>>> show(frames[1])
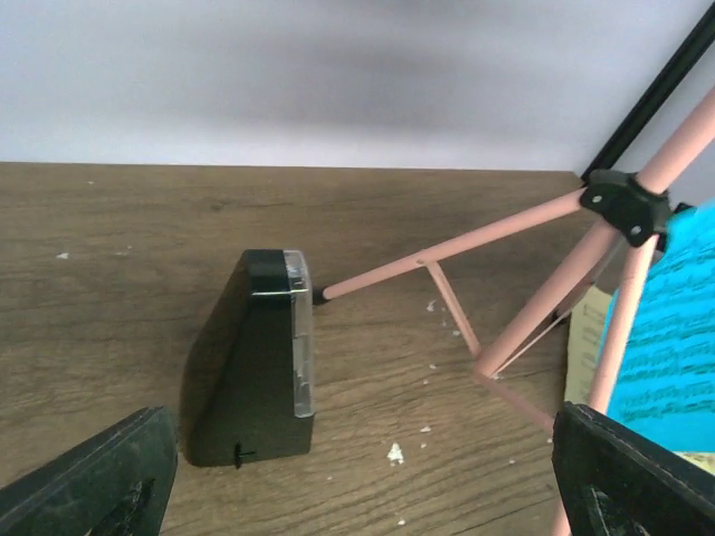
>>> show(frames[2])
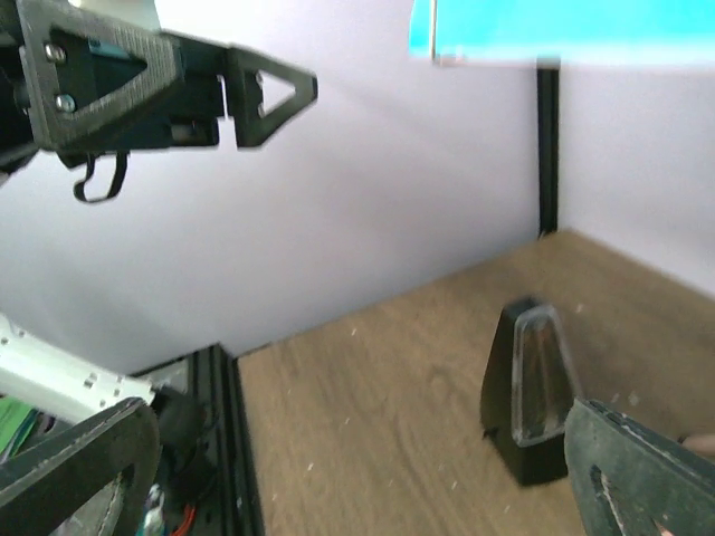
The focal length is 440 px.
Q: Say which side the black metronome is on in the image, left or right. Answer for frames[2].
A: Right
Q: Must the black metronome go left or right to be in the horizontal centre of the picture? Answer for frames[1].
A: Right
